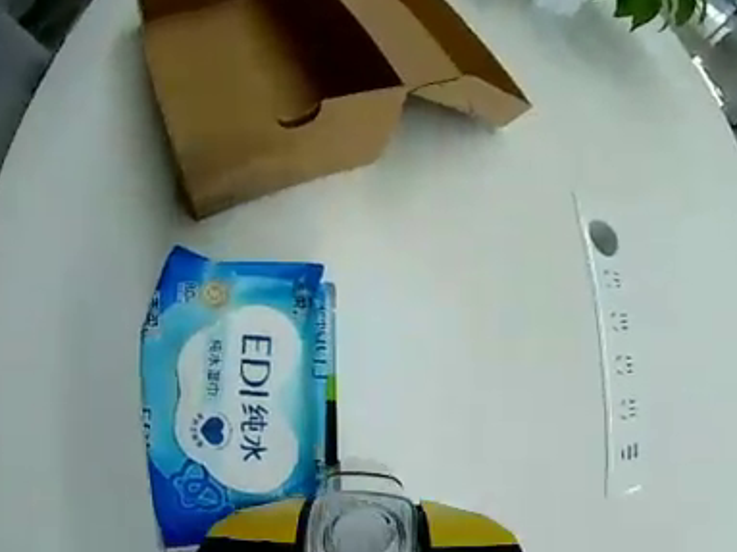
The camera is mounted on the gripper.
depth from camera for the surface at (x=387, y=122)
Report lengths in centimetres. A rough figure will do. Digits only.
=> 28
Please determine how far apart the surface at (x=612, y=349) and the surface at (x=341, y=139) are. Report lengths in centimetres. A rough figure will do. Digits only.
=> 30
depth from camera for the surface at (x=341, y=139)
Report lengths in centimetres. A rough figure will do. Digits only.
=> 27
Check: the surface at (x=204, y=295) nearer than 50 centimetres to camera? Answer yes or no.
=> yes
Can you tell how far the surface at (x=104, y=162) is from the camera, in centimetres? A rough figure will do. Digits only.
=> 28
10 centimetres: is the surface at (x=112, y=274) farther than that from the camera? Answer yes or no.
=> yes
